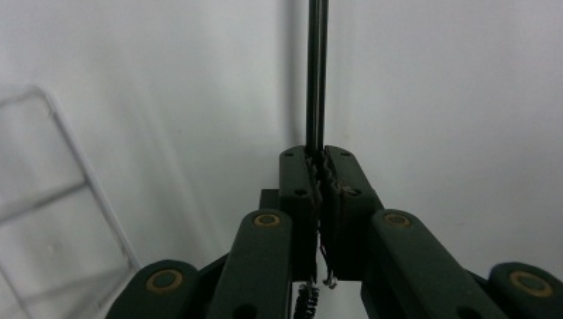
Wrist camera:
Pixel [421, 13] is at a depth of 11.2 centimetres.
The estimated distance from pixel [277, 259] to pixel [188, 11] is 9.8 centimetres.
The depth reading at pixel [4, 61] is 11.7 centimetres.
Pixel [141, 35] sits 11.5 centimetres from the camera.
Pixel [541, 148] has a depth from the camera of 12.2 centimetres.
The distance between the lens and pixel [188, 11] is 11.3 centimetres.
